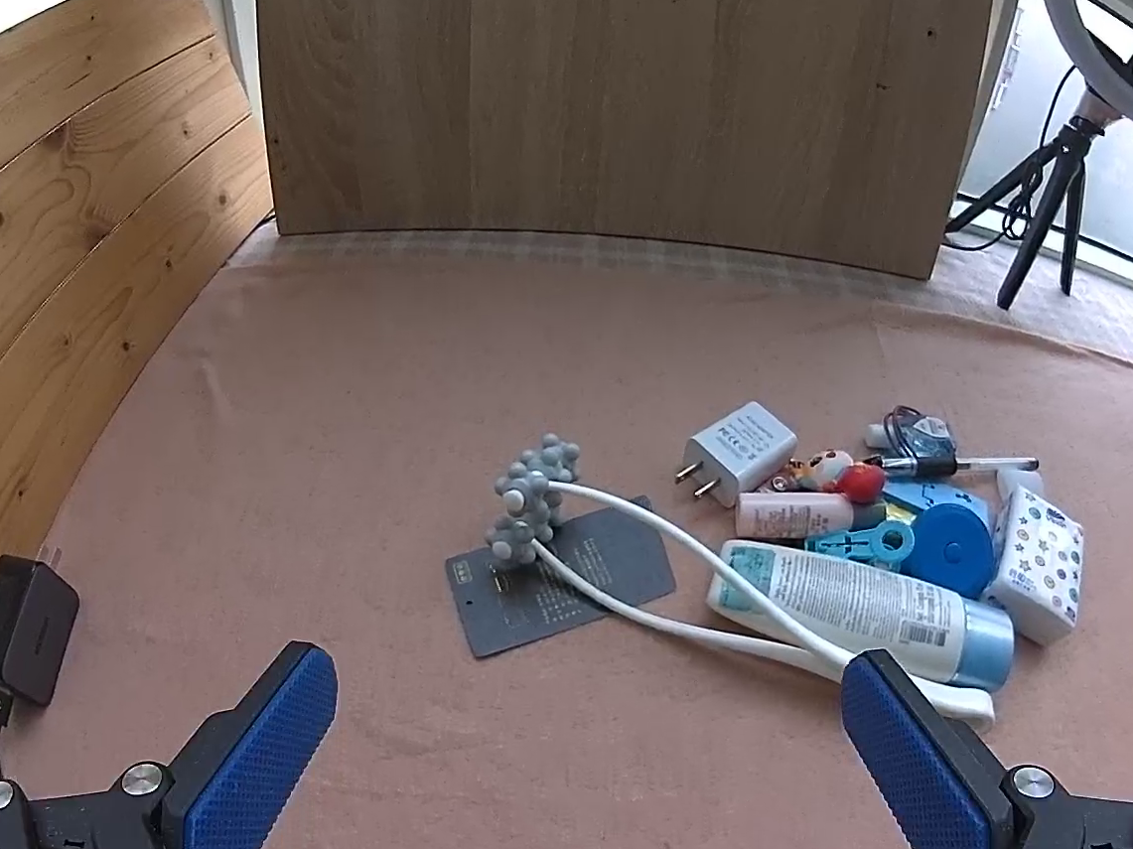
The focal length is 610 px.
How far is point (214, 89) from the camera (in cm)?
37.7
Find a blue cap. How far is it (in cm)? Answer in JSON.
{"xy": [986, 639], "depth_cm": 21.7}
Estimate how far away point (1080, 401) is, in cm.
36.3
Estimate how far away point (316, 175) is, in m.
0.41
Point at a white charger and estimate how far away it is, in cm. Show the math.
Position in the image: (749, 442)
Edge pixels: (710, 425), (758, 486)
Size in the image = sqrt((758 - 710)^2 + (486 - 425)^2) = 78 px
Actual size ≈ 3.8 cm
Depth = focal length * actual size / size in the image = 610 * 3.8 / 78 = 29.7 cm
